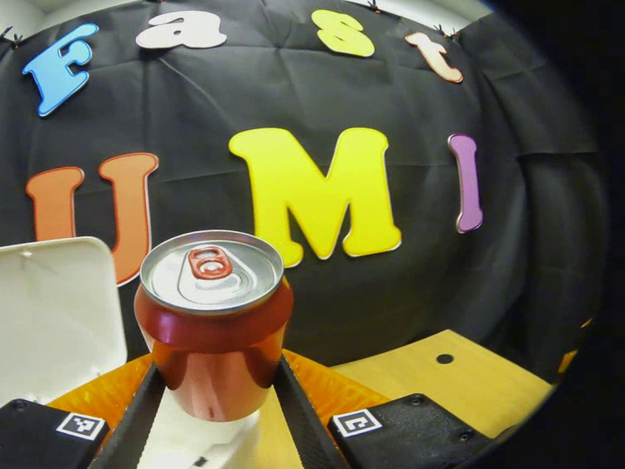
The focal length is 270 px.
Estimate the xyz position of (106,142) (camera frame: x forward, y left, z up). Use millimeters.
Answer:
(385, 391, 223)

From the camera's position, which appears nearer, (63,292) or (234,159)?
(63,292)

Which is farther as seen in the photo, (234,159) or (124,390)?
(234,159)

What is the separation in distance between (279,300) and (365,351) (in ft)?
2.009

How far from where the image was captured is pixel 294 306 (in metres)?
0.519

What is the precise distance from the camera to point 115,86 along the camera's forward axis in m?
0.383

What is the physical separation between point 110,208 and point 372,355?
0.719 meters

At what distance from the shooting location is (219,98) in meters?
0.459

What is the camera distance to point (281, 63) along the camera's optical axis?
0.509m

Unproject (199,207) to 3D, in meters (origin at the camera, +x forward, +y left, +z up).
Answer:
(0.449, 0.201, 0.058)

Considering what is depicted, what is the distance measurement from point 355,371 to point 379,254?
0.339 meters

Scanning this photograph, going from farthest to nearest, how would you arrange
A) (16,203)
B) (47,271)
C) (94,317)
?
(16,203), (94,317), (47,271)

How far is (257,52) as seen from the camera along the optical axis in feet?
1.612

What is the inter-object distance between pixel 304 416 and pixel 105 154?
56.5 centimetres

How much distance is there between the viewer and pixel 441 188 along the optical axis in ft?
2.079

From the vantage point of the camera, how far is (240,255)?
0.094m

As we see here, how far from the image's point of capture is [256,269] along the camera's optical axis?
0.296 feet

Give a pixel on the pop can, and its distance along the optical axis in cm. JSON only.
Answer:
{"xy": [214, 325], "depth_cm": 7.3}

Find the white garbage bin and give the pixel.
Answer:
(192, 458)

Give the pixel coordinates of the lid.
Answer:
[25,316]
